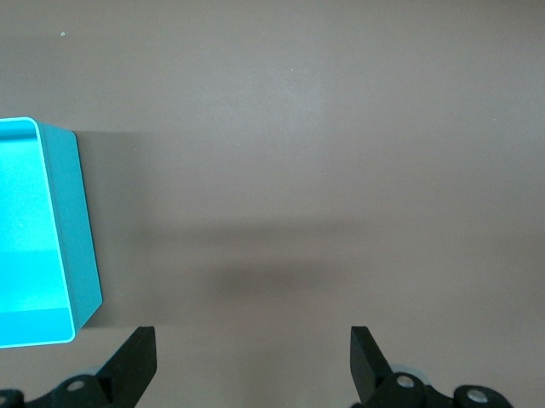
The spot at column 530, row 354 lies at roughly sixty-two centimetres from the camera.
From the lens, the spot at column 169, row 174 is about fifty-five centimetres away.
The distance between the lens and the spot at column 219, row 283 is fifty-eight centimetres.
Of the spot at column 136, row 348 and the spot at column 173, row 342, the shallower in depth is the spot at column 136, row 348.
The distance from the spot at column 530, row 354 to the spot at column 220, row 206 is sixty-four centimetres.
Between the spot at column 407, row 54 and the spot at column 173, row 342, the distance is sixty-four centimetres.
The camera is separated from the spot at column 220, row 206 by fifty-six centimetres.
